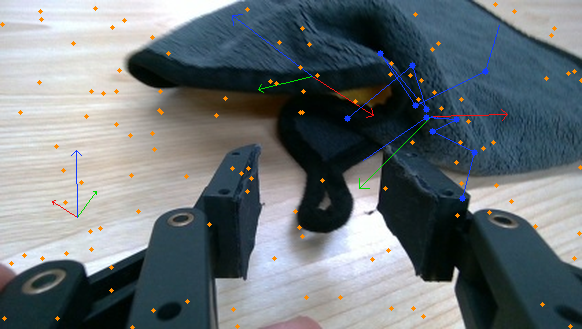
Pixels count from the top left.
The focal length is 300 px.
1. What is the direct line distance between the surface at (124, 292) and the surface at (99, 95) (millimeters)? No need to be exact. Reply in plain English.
Going straight from the surface at (124, 292) to the surface at (99, 95) covers 138 millimetres.
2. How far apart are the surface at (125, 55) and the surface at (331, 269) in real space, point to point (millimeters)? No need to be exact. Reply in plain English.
The surface at (331, 269) lies at a distance from the surface at (125, 55) of about 174 millimetres.
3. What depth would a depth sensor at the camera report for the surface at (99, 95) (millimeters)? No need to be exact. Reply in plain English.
From the viewpoint of this photo, the surface at (99, 95) is 161 millimetres away.
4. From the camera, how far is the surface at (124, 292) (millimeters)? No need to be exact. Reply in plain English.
From the lens, the surface at (124, 292) is about 62 millimetres away.
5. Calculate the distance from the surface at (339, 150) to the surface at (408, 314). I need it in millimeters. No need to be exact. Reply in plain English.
A straight line from the surface at (339, 150) to the surface at (408, 314) would be 86 millimetres long.
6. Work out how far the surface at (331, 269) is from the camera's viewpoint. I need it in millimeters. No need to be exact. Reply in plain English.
In camera coordinates, the surface at (331, 269) has a depth of 129 millimetres.
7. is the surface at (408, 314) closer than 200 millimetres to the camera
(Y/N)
Y
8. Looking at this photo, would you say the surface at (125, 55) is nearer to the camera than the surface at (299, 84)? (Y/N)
N
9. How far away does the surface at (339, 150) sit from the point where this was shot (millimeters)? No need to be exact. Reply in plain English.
The surface at (339, 150) has a depth from the camera of 166 millimetres.
